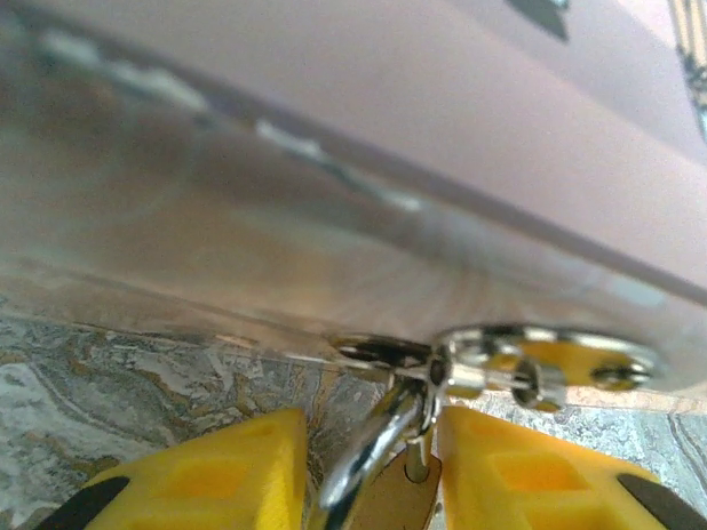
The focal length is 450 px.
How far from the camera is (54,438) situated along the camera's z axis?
81mm

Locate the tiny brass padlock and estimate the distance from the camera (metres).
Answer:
[394,506], 0.097 metres

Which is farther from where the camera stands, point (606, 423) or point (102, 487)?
point (606, 423)

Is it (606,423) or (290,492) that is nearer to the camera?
(290,492)

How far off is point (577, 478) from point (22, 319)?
9.7 centimetres

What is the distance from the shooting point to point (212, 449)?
72mm

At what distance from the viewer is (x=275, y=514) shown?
0.215ft

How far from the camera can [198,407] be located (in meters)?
0.093

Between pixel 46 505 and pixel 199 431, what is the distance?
1.06 inches

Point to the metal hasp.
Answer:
(540, 360)

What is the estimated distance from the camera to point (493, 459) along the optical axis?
6.7cm

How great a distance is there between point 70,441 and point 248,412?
0.108 ft

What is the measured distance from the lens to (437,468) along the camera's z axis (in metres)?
0.095

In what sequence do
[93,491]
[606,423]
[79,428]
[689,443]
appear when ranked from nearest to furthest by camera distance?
1. [93,491]
2. [79,428]
3. [606,423]
4. [689,443]

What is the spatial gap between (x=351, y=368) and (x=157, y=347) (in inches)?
1.70

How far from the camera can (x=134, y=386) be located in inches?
3.49

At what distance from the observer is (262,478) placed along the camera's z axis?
0.208 feet

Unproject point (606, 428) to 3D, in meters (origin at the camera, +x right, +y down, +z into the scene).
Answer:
(0.087, 0.057, 0.152)

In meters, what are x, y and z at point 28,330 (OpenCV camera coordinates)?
(-0.060, 0.012, 0.083)
